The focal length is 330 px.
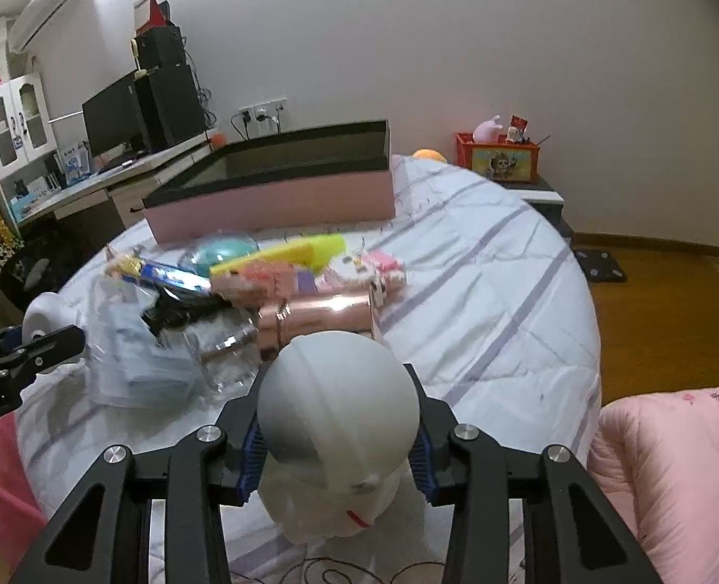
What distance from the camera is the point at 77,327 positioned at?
0.140 metres

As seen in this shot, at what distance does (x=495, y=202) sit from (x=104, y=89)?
1905 millimetres

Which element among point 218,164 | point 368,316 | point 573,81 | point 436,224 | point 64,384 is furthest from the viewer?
point 573,81

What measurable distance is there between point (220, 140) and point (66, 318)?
1.424 m

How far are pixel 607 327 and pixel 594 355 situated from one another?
3.982 ft

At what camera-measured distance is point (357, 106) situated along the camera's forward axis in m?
1.248

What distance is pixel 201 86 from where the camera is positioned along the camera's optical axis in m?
1.209

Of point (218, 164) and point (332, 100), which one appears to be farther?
point (332, 100)

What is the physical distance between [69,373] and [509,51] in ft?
5.287

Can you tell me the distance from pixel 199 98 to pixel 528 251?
64.34 inches

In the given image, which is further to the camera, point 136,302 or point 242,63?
point 242,63

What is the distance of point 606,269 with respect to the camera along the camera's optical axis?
1254mm

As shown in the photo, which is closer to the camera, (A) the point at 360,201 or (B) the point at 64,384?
(B) the point at 64,384

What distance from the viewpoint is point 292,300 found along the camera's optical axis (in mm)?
147

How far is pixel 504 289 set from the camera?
192 millimetres

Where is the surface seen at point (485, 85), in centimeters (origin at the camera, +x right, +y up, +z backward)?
(55.7, 87.6, -111.0)

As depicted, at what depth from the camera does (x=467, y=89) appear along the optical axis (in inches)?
44.78

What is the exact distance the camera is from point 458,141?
3.924 feet

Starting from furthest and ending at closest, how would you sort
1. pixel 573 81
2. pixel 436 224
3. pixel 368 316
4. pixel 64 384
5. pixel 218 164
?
1. pixel 573 81
2. pixel 218 164
3. pixel 436 224
4. pixel 64 384
5. pixel 368 316

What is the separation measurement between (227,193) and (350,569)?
1.028ft

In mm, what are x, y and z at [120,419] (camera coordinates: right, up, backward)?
(-135, -74, -138)

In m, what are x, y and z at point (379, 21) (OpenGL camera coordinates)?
(0.108, 1.108, -0.991)

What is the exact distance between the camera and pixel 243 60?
1131mm
